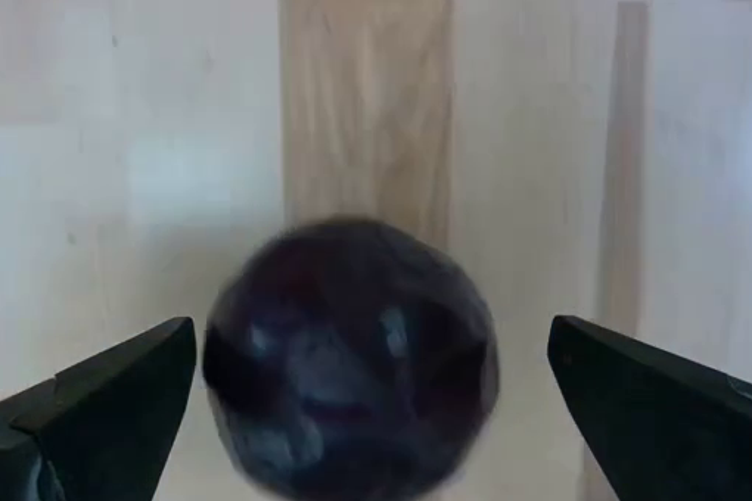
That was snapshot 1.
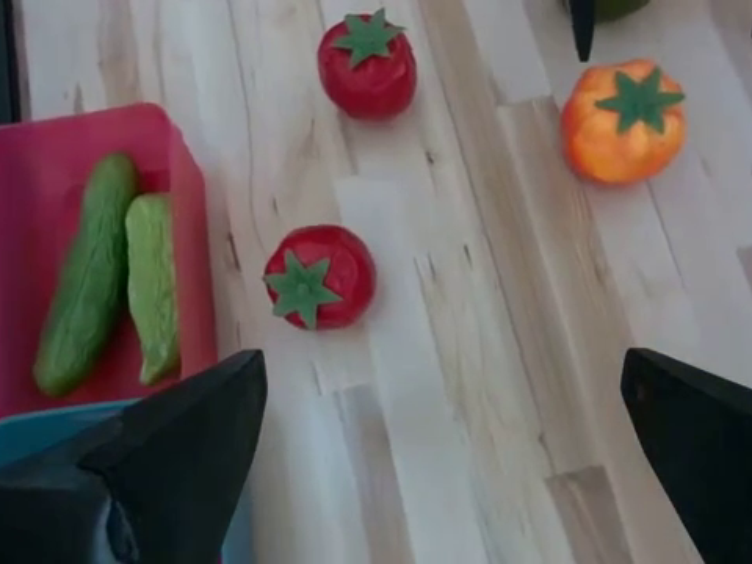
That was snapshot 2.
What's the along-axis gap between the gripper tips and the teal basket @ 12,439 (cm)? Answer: 13.3cm
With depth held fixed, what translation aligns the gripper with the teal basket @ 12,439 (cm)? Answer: Left by 22.3cm, down by 11.7cm
